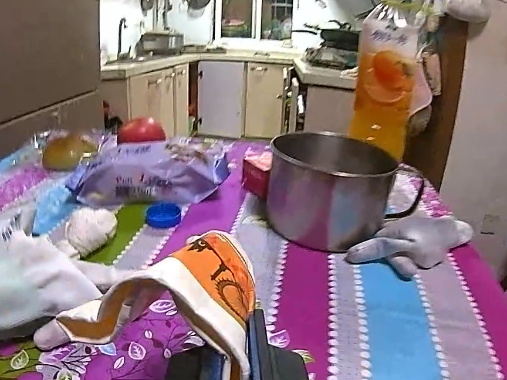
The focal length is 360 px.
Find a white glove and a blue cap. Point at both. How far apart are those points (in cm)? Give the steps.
White glove: pixel (31, 281), depth ≈ 22.9 cm
Blue cap: pixel (163, 215), depth ≈ 40.2 cm
Offset across the image ≈ 8.5 cm
Depth offset = 40.2 - 22.9 = 17.3 cm
Straight-line distance = sqrt(offset across the image^2 + depth offset^2) = sqrt(8.5^2 + 17.3^2) = 19.3 cm
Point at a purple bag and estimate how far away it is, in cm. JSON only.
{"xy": [154, 178], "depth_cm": 41.6}
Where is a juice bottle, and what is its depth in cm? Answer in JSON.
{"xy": [388, 75], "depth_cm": 41.1}
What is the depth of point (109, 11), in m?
2.136
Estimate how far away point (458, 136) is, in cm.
116.8
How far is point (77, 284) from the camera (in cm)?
24.4
